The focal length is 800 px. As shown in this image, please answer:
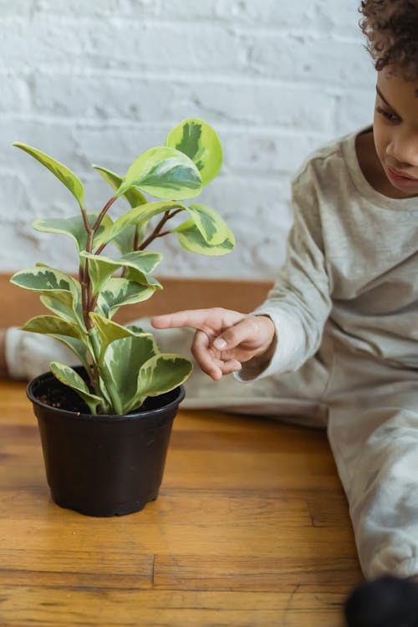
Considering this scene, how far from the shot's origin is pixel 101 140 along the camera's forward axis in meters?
1.39

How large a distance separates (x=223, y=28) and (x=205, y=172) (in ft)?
1.77

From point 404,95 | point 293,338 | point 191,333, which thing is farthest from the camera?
point 191,333

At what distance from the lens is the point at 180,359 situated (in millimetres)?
944

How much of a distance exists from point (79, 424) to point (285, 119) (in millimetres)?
744

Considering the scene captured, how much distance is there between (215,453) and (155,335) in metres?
0.23

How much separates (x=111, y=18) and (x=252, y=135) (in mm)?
308

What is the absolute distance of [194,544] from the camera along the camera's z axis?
92 cm

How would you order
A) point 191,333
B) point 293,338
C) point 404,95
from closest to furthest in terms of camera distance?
point 404,95
point 293,338
point 191,333

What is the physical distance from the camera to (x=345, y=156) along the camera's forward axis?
1.14 meters

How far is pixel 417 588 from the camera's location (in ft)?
2.03

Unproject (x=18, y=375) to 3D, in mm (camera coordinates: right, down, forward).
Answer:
(-322, 105, 1356)

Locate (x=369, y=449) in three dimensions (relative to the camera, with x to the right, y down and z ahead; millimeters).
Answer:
(202, 171, 1011)

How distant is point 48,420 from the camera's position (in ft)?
3.01

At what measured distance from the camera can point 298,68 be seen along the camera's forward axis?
54.6 inches

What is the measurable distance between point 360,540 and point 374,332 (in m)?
0.38

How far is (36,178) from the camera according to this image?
141 cm

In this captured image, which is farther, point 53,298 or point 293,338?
point 293,338

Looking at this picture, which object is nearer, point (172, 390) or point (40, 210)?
point (172, 390)

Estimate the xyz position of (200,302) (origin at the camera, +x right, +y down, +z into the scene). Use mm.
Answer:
(-16, -21, 1468)

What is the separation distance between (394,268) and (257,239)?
0.37m

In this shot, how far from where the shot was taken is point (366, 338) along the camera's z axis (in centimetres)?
117
